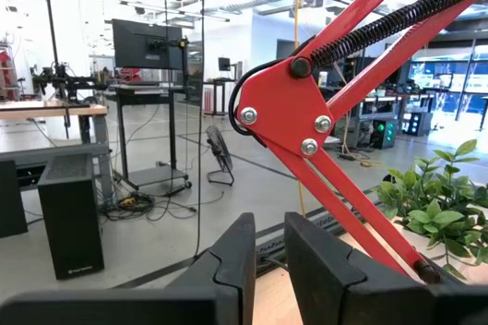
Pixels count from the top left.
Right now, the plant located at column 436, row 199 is 32.1cm from the gripper tips.
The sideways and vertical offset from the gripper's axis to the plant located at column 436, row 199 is 21.8cm to the right and 9.5cm down.
